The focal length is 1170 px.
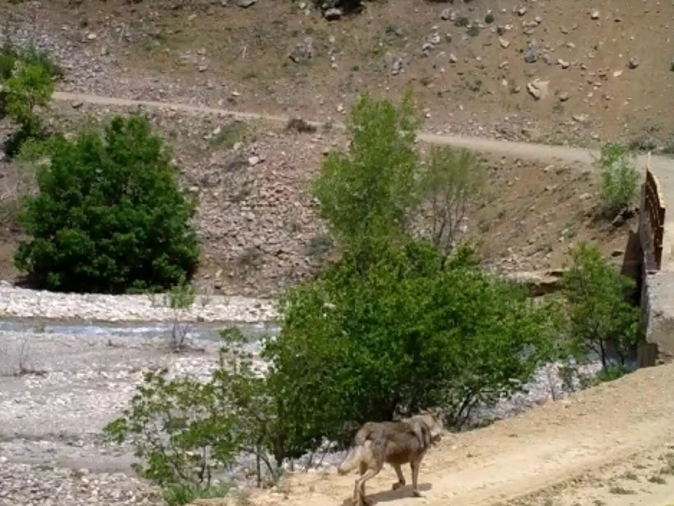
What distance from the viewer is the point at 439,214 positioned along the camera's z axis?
45.9m

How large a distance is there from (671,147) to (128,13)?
33777 mm

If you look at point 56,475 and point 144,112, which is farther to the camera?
point 144,112

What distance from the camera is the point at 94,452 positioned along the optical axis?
23.9 metres

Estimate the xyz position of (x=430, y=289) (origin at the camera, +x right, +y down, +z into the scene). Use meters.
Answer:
(1.57, 0.62, 19.65)

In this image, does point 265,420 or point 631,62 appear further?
point 631,62

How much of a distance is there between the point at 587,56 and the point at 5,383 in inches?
1547

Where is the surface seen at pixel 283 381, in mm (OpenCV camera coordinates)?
(-837, 2027, 18401)

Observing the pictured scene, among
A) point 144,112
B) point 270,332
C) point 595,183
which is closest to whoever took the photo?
point 270,332

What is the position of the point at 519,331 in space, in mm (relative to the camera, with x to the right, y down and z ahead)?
(3254, 1396, 20771)

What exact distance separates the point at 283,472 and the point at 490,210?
1201 inches

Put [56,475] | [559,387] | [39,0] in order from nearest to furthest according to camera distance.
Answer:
[56,475] < [559,387] < [39,0]

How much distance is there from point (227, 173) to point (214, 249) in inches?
196

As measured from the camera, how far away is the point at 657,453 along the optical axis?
14616mm

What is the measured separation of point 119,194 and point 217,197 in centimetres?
630

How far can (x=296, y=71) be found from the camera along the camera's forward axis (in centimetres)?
6220

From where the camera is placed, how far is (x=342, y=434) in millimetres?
19082

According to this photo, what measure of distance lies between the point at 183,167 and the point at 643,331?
34.1 m

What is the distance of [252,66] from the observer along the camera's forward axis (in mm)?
62860

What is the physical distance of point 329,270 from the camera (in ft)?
85.9

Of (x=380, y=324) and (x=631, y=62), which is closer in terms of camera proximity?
(x=380, y=324)

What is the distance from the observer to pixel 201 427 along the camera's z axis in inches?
689

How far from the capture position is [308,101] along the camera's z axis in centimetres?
5995
